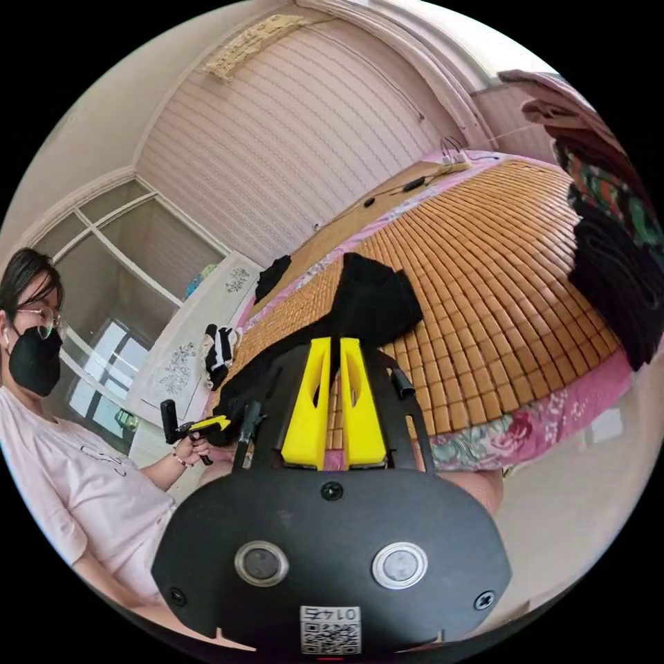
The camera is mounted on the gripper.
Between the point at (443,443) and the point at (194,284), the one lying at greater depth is the point at (194,284).
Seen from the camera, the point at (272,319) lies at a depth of 1.033m.
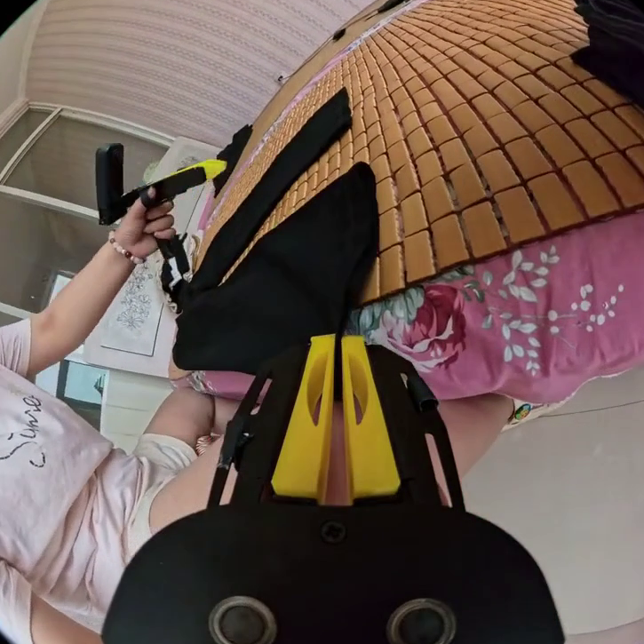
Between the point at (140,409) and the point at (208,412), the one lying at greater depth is the point at (140,409).
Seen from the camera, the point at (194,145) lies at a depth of 1.614m.
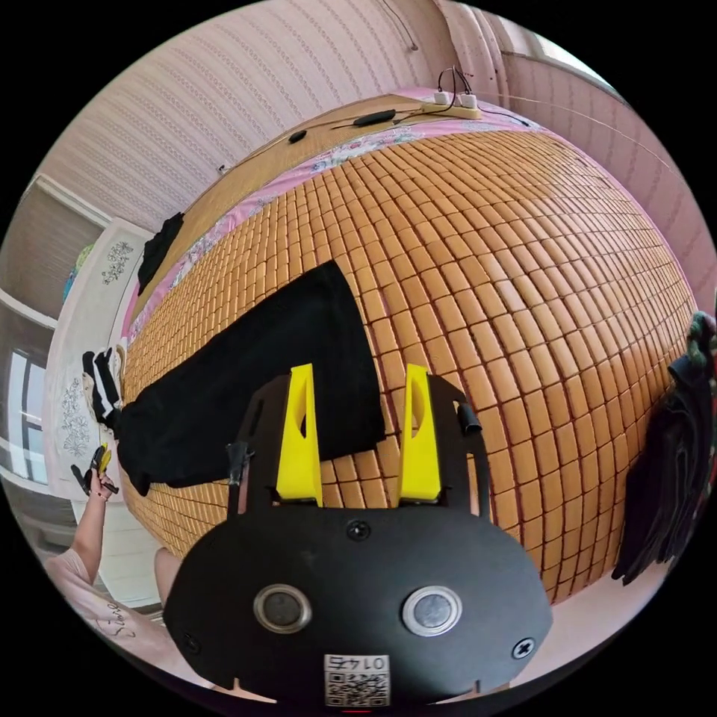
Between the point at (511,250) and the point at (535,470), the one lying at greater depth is the point at (511,250).
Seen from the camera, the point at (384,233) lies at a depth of 0.249m.
